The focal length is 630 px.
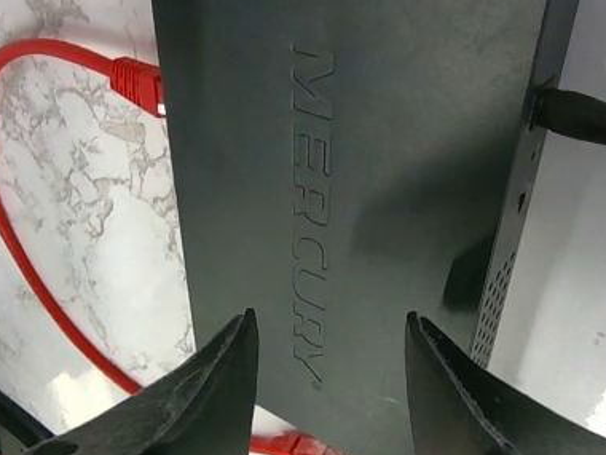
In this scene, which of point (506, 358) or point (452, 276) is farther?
point (506, 358)

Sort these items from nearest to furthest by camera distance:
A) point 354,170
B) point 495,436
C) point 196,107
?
point 495,436 → point 354,170 → point 196,107

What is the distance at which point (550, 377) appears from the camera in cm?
17.3

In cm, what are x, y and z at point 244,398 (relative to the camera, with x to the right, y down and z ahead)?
(-1.2, 3.4, 12.6)

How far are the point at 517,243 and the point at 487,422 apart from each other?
83mm

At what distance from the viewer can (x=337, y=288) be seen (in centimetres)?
17.1

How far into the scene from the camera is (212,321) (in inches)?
8.46

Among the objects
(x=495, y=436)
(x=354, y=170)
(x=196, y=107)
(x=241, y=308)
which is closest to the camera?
(x=495, y=436)

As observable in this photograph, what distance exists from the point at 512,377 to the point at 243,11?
0.127m

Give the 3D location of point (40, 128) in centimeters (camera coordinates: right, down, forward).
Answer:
(-11.1, -4.2, 27.1)

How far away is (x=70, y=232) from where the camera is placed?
0.980ft

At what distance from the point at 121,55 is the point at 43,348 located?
24.0cm

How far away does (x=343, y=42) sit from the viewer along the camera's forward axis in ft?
0.440

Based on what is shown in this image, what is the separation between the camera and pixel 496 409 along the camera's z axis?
0.087 metres

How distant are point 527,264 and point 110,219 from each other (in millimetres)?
181

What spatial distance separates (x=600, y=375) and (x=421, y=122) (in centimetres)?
8.9

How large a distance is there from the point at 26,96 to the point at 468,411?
0.240 metres

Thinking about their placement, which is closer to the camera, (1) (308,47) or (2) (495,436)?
(2) (495,436)

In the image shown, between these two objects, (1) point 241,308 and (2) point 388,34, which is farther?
(1) point 241,308

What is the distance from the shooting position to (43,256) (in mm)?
328

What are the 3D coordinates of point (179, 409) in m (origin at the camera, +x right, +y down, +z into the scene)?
(-0.018, 0.026, 0.090)

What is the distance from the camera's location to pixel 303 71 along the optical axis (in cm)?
14.4

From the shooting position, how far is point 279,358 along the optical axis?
0.202 metres
